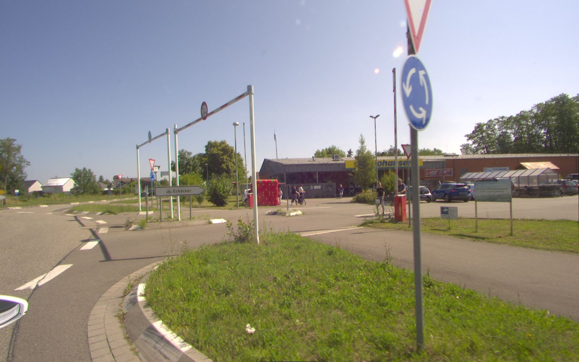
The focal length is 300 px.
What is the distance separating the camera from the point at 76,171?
57956 mm

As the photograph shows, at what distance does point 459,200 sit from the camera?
25127mm

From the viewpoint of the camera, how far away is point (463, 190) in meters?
24.8

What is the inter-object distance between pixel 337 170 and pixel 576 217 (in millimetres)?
29469

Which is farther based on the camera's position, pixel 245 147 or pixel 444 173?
pixel 444 173

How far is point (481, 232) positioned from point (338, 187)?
2826cm

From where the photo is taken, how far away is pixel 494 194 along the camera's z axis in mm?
9108

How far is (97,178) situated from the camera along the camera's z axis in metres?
59.5

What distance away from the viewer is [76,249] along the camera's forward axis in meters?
7.33

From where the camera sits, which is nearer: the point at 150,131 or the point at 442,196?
the point at 150,131

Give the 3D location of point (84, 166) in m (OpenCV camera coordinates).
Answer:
(-40.88, -3.71, 58.93)

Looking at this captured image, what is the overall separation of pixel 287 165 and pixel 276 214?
23.9 metres

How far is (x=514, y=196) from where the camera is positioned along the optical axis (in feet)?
28.7

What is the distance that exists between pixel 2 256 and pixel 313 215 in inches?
455

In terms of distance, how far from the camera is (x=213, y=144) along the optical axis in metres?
66.1

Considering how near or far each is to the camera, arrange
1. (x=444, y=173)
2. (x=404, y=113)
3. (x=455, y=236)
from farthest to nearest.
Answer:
(x=444, y=173) > (x=455, y=236) > (x=404, y=113)

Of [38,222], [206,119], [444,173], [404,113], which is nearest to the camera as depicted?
[404,113]

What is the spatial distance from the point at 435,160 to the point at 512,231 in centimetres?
3781

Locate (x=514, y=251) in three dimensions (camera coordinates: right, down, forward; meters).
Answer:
(5.19, 1.44, 6.84)

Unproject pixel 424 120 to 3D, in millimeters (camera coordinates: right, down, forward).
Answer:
(1138, -537, 2496)

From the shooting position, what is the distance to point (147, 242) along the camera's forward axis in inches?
324

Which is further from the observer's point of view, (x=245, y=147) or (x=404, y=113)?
(x=245, y=147)

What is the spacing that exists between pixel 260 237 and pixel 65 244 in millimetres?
5213
